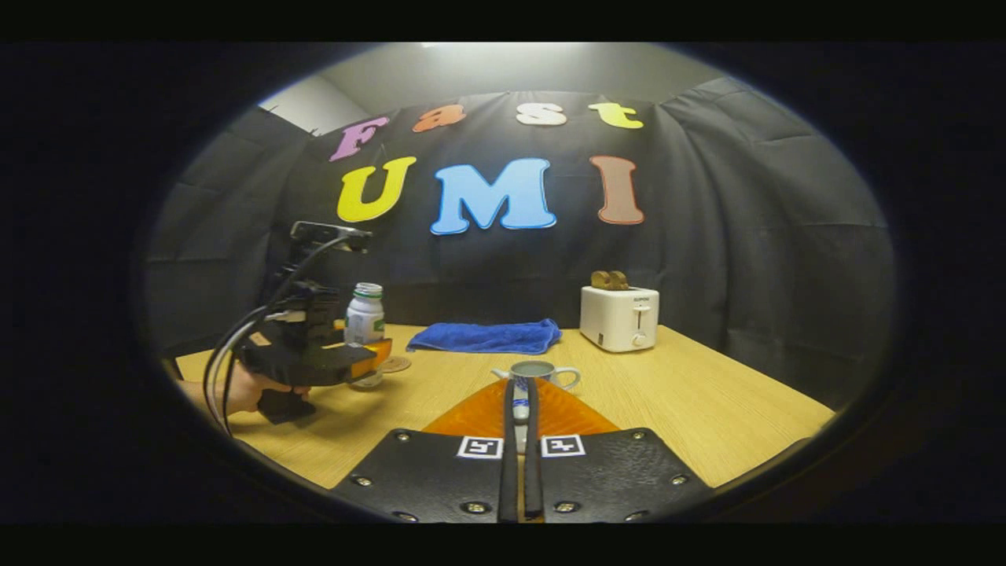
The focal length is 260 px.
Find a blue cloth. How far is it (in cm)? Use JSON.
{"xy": [515, 339], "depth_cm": 56.1}
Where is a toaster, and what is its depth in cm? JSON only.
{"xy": [619, 313], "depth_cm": 45.5}
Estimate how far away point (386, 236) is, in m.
0.763
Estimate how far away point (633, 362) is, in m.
0.420
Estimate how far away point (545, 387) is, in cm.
13.0
